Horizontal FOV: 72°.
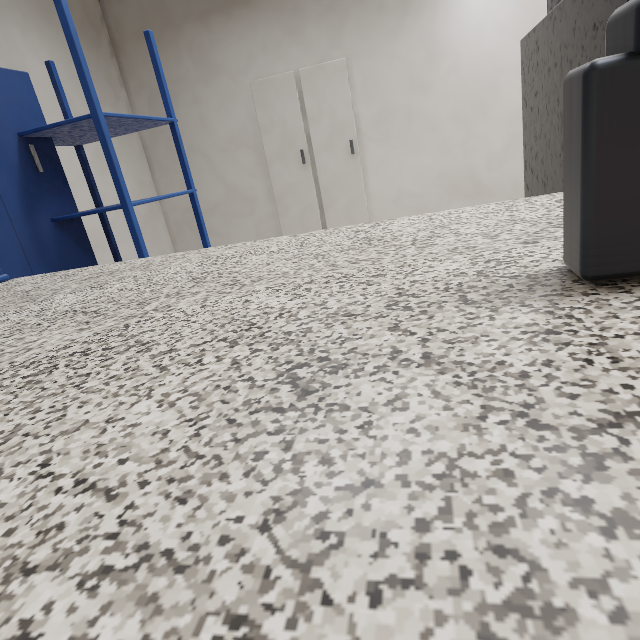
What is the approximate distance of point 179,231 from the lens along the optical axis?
6.066 m

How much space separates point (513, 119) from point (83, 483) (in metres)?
5.580

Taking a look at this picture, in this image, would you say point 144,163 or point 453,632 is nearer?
point 453,632

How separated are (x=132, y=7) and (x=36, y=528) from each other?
6537 mm

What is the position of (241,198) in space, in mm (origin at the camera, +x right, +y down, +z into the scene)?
(-1018, -1576, 5722)

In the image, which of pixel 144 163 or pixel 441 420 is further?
pixel 144 163

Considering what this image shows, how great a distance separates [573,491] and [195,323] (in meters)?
0.321

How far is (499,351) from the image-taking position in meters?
0.241

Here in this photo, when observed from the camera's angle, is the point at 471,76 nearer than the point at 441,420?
No

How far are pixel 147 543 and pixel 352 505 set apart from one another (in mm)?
74

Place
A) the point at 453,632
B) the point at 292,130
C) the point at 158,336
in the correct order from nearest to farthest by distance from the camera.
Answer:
the point at 453,632 < the point at 158,336 < the point at 292,130

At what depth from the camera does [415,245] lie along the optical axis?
20.56 inches

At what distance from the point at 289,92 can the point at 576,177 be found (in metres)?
5.431

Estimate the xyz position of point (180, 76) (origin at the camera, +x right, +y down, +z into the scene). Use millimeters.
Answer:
(-1680, -2932, 5314)

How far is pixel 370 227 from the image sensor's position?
2.305 feet

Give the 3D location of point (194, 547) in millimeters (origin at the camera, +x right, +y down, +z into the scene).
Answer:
(-43, 78, 151)

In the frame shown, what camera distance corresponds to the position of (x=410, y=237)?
0.571 m

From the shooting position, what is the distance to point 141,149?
5.701 m

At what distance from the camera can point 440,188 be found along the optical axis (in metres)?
5.203

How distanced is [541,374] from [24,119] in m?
3.957

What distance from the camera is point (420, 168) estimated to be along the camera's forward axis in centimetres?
516.6

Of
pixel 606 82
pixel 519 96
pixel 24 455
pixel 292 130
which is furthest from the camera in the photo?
pixel 292 130

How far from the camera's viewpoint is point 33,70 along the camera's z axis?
4.184 m
